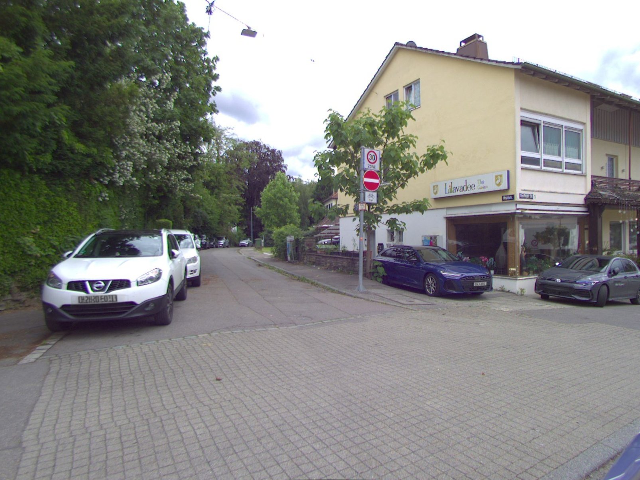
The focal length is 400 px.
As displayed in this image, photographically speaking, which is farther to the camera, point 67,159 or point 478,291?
point 478,291

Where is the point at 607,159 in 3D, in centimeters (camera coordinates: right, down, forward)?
(1332, -359, 1790)

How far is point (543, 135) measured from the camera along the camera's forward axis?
1337cm

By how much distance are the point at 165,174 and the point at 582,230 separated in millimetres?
15640

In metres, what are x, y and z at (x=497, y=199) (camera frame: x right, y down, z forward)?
(6.04, -1.33, 13.27)

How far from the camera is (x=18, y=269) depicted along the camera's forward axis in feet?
26.5

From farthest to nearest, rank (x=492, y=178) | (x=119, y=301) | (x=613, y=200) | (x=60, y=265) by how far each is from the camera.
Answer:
(x=613, y=200) → (x=492, y=178) → (x=60, y=265) → (x=119, y=301)

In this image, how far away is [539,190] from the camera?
1311 centimetres

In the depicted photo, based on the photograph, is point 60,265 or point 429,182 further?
point 429,182

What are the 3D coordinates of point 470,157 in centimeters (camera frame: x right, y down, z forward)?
(547, -286, 1419)

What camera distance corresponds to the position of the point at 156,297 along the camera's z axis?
247 inches

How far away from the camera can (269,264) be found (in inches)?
796

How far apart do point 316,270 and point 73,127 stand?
31.0 feet

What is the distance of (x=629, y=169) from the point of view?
739 inches

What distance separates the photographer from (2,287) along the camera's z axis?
7825 millimetres

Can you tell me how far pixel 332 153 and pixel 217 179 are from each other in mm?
46601

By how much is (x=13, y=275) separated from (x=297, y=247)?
14416mm

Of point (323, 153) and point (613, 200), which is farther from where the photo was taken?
point (613, 200)

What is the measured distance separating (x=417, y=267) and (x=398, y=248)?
10.5ft

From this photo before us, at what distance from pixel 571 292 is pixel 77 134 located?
1358 cm

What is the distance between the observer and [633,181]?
53.1 ft

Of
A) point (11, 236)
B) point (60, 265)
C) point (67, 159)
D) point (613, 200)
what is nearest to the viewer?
point (60, 265)

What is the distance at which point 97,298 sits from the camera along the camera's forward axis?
5.87 m
